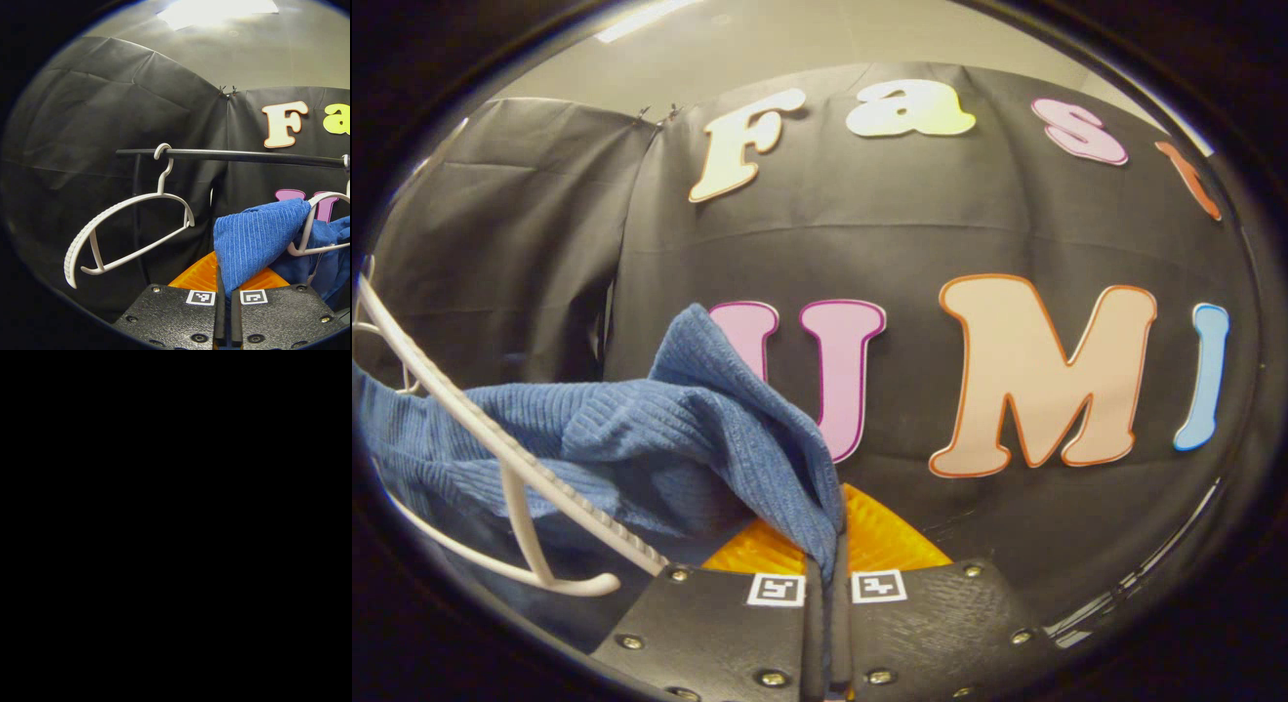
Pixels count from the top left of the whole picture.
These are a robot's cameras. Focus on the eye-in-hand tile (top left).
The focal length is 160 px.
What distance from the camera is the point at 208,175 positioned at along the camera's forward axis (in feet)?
2.444

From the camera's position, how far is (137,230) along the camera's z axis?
25.6 cm

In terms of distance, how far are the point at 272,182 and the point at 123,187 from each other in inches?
25.00

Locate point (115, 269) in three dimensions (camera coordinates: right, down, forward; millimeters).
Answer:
(-272, 389, 460)

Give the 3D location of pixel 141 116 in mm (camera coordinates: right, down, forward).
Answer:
(-139, -238, 541)

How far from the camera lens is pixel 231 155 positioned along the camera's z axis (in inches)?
8.25

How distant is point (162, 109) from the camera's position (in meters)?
0.594

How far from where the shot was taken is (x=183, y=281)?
3.15 inches

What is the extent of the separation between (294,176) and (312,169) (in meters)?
0.096

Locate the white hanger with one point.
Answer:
(330, 224)

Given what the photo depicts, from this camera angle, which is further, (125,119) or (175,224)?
(175,224)

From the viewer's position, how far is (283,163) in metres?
0.180

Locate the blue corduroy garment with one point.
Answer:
[252,238]

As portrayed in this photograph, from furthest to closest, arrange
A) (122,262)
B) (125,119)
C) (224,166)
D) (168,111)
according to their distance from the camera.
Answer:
(224,166), (168,111), (125,119), (122,262)

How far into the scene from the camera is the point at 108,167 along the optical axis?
47.7 cm

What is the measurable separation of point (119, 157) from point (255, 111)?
0.799 m

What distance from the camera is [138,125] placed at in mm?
537

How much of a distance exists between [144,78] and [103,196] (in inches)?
20.21

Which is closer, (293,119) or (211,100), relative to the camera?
(293,119)

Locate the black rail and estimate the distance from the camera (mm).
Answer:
(257, 156), 194 mm
